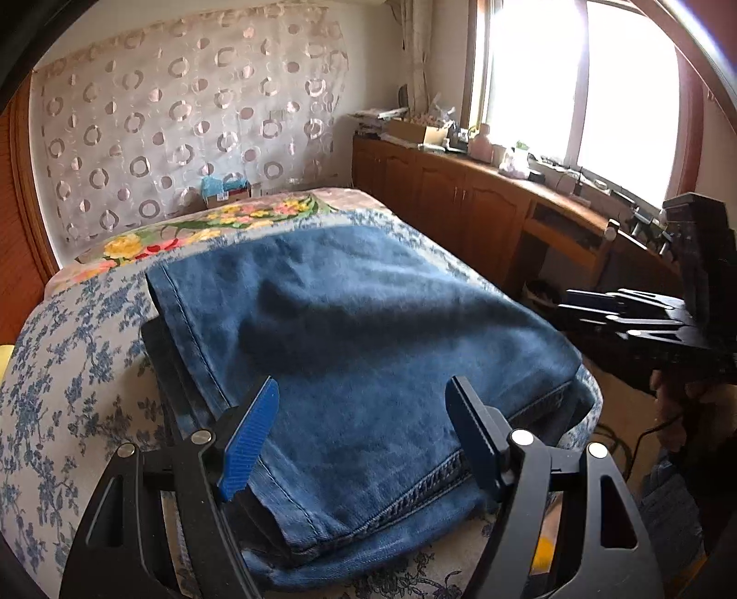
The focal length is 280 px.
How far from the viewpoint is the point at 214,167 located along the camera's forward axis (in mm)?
1575

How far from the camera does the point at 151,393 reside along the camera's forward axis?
186mm

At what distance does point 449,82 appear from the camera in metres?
1.416

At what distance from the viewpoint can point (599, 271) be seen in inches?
23.56

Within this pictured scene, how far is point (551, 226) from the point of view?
0.991 m

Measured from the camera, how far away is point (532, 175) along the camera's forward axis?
116.2 cm

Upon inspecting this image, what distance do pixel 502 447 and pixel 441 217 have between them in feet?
5.270

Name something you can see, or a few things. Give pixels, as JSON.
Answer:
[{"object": "blue denim pants", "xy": [369, 331]}]

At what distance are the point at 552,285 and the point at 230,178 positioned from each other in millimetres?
2130

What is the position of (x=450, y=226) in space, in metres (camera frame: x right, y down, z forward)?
(0.494, -0.462, 1.476)

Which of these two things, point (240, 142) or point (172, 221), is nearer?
point (172, 221)

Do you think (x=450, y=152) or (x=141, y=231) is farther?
(x=450, y=152)

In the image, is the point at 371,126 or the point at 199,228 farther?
the point at 371,126

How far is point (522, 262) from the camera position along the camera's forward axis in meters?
1.242

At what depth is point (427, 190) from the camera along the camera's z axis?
1537 mm

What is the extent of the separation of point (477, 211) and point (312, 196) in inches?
32.85

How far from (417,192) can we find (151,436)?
1734 mm

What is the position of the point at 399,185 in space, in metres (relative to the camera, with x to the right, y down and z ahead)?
(0.248, -0.806, 1.718)
